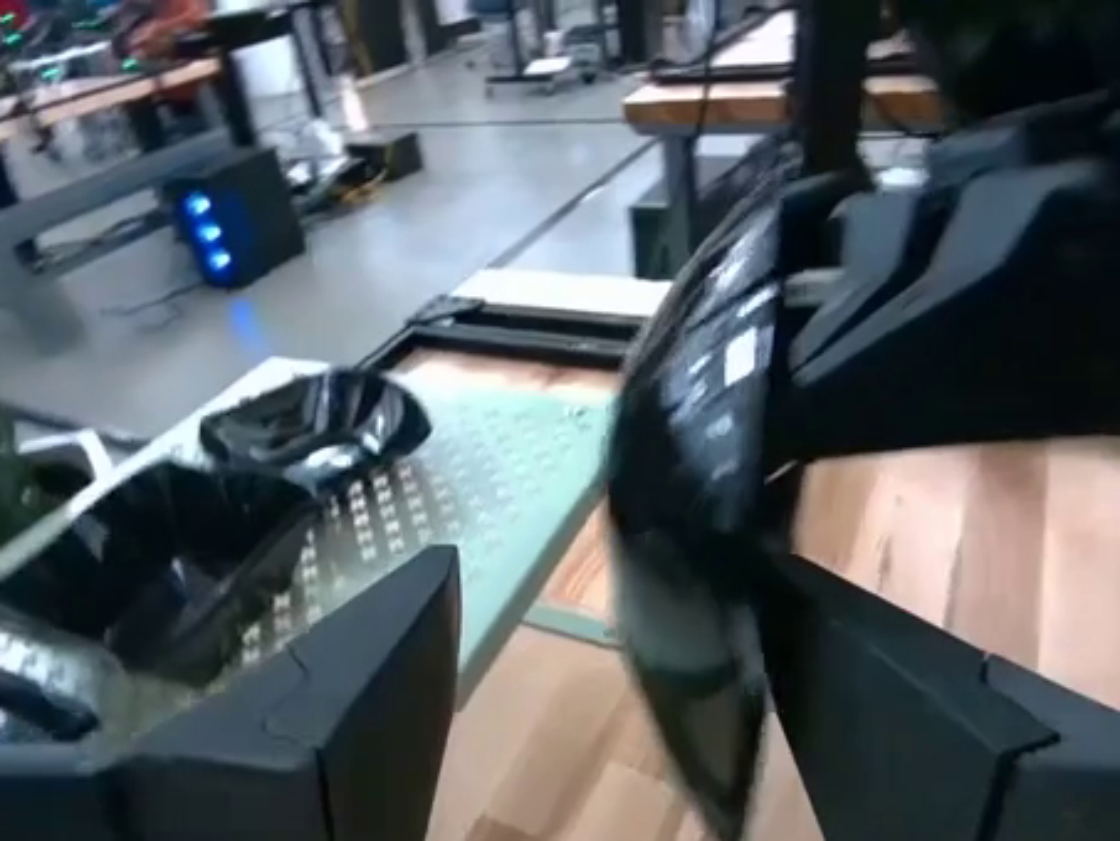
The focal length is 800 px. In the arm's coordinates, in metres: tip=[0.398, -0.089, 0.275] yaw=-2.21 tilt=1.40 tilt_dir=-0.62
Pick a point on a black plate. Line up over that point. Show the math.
Black plate: at (691, 535)
Going straight down, the gripper lands at: (625, 592)
Offset right in the image ≈ 0.009 m
Offset up in the image ≈ -0.005 m (measured in the arm's xy plane; from this camera angle, the point appears above the landing spot)
Image right, in the arm's axes = (cos(yaw), sin(yaw)) = (cos(-2.21), sin(-2.21)) = (-0.597, -0.803)
Image up, in the arm's axes = (-sin(yaw), cos(yaw)) = (0.803, -0.597)
Move = offset right × image right + offset up × image up = 0.009 × (-0.597, -0.803) + (-0.005) × (0.803, -0.597) = (-0.009, -0.004) m
Goal = tip + move = (0.398, -0.089) + (-0.009, -0.004) = (0.389, -0.093) m
Distance to move = √((-0.009)² + (-0.004)²) = 0.010 m
Lined up to begin with (within 0.02 m)? 0.010 < 0.02, so yes
